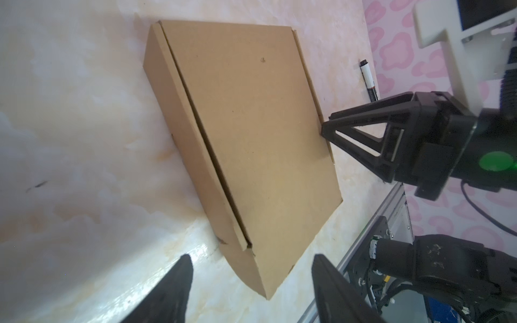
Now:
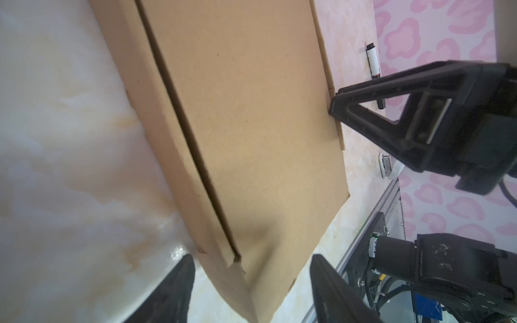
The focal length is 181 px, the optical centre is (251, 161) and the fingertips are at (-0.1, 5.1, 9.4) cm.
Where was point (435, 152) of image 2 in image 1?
[398, 168]
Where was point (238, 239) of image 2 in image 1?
[249, 232]
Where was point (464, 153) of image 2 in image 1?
[414, 169]
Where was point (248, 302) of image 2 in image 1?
[257, 277]
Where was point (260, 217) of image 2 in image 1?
[265, 217]
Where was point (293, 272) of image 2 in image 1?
[292, 259]
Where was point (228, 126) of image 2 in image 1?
[240, 157]
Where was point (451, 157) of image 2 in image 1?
[408, 171]
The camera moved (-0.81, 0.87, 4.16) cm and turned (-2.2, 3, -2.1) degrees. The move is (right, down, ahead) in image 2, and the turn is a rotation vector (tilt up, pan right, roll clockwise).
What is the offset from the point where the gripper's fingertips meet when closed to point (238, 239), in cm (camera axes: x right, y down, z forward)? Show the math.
Same point in image 1: (249, 232)
Lens distortion: small, but non-square pixels can throw off triangulation
Depth ≈ 9.3 cm
Right of the camera ≈ -0.7 cm
Down from the camera ≈ 3.8 cm
From the fingertips = (right, down, depth) - fingertips = (-0.7, 3.8, 9.3) - (-0.1, 5.1, 9.4) = (-0.6, -1.3, -0.1) cm
Between the fingers? maybe
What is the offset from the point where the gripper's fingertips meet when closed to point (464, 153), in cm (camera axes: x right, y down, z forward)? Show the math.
Same point in image 1: (414, 169)
Lens distortion: small
Corrected for the turn = (414, 169) rotated by (2.2, -3, 2.1) degrees = (397, 167)
Disparity in x = 397 - 464 = -67 px
Pixels from centre = 397 - 251 = 146 px
Depth = (focal length * move right - pixels from centre * move ahead) / disparity = (181 * (-0.81) - 146 * 4.16) / (-67) = (-146.61 - 607.36) / (-67) = -753.97 / (-67) = 11.3 cm
Right of the camera = (x - centre x) * depth / focal length = (464 - 251) * 11.3 / 181 = 13.3 cm
Down from the camera = (y - centre y) * depth / focal length = (153 - 161) * 11.3 / 181 = -0.5 cm
From the fingertips = (right, down, depth) - fingertips = (13.3, -0.5, 11.3) - (-0.1, 5.1, 9.4) = (13.4, -5.6, 1.9) cm
Between the fingers? no
